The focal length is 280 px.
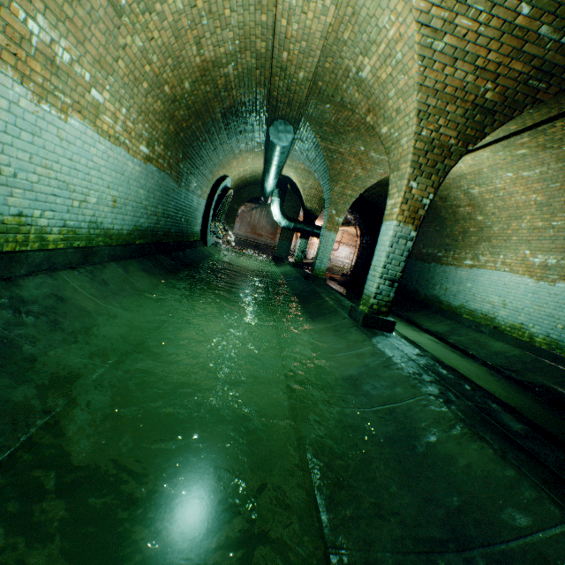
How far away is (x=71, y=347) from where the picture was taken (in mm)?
2504

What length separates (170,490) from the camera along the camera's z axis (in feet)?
5.27

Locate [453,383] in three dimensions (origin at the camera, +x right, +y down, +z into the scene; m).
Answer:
(1.94, 1.15, 3.21)

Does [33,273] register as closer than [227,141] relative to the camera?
Yes

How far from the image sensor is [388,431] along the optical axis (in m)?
2.38

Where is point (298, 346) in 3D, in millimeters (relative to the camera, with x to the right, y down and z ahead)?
(237, 927, 4094)

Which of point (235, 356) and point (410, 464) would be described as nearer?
point (410, 464)

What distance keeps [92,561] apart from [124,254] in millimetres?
4928

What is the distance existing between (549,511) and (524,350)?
7104 mm

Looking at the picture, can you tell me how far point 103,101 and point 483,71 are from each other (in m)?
5.00

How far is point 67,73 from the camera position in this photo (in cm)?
302

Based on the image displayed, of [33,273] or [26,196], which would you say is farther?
[33,273]

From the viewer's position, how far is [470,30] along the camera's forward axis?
339cm

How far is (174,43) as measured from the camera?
4293mm

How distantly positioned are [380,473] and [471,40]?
15.9ft

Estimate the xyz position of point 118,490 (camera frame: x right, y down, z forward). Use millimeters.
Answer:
(-887, 1126, 1530)

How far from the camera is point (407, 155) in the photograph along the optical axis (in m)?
4.52

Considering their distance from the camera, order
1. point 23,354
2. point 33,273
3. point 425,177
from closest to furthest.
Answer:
point 23,354
point 33,273
point 425,177

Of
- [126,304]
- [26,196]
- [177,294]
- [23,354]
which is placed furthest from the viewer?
[177,294]

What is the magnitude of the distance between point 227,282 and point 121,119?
476 cm

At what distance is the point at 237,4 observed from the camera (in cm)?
412

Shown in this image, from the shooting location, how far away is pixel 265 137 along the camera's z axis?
9.69 metres

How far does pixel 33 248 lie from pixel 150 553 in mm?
3368
